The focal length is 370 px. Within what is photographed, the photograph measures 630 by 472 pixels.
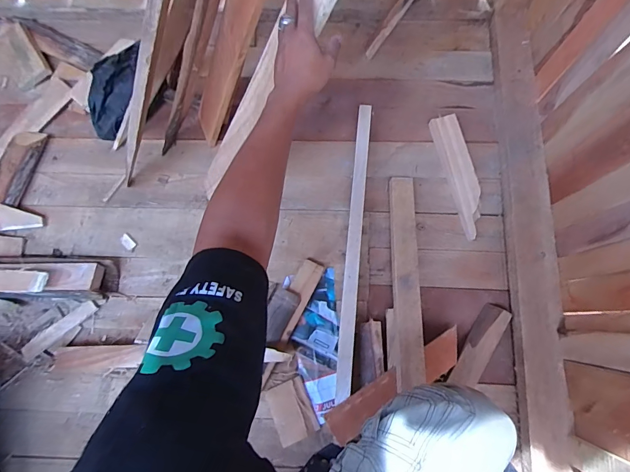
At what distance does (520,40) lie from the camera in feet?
2.989

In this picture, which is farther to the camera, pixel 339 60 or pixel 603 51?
pixel 339 60

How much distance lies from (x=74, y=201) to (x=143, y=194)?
0.576 feet

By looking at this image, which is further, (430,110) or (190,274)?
(430,110)

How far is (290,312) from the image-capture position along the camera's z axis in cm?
81.3

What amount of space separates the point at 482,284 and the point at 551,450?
1.099 feet

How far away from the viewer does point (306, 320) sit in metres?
0.833

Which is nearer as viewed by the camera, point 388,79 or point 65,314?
point 65,314

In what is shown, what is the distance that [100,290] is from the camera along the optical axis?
0.849 meters

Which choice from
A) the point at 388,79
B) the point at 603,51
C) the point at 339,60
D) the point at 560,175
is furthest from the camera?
the point at 339,60

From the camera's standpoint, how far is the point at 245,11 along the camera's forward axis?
24.08 inches

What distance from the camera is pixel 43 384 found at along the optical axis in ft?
2.773

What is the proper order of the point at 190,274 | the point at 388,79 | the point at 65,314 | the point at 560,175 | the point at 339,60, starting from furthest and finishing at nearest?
1. the point at 339,60
2. the point at 388,79
3. the point at 65,314
4. the point at 560,175
5. the point at 190,274

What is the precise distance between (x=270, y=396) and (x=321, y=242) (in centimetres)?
35.2

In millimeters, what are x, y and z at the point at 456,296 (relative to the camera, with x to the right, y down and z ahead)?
(320, 135, 824)

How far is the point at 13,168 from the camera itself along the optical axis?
0.946 meters

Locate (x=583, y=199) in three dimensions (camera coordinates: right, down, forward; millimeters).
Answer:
(513, -69, 690)

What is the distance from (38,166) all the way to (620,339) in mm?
1278

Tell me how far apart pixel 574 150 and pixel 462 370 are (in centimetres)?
49.7

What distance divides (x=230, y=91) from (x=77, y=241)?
529mm

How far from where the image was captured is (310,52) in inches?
19.15

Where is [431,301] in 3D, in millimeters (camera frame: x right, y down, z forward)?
(260, 146, 820)

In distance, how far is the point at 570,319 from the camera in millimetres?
723
